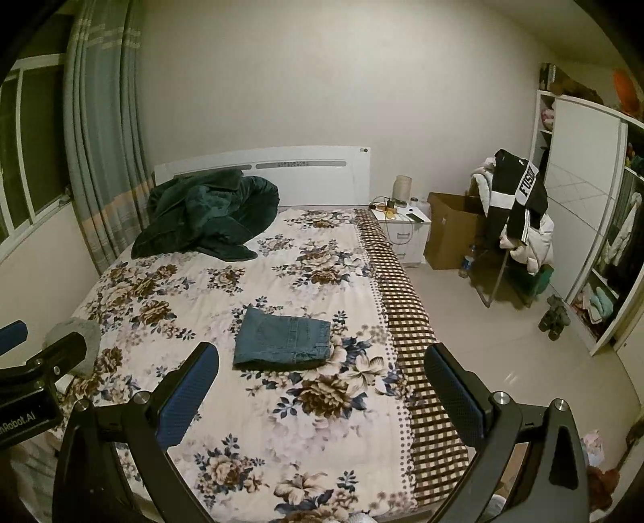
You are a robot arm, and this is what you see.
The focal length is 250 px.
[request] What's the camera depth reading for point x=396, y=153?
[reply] 1.752 metres
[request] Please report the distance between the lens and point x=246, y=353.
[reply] 0.728 metres
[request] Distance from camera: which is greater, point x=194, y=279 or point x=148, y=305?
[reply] point x=194, y=279
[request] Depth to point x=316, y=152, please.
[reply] 1.714 metres
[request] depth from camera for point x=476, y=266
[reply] 1.922 metres
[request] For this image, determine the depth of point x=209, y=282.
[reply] 1.081 metres
